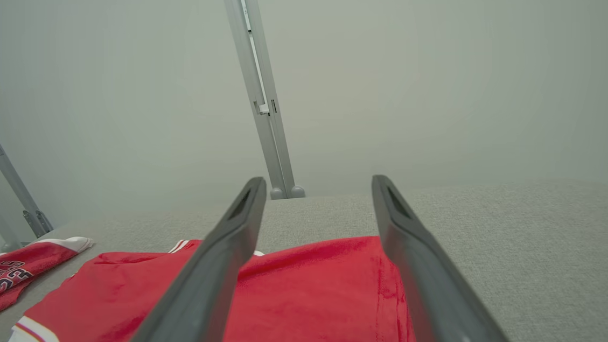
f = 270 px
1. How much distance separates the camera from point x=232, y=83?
68.9 centimeters.
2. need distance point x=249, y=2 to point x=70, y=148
77.9 centimeters.
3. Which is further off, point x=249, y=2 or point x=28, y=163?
Point x=28, y=163.
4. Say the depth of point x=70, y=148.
87.6 centimeters.
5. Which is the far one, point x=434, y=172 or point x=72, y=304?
Point x=434, y=172.
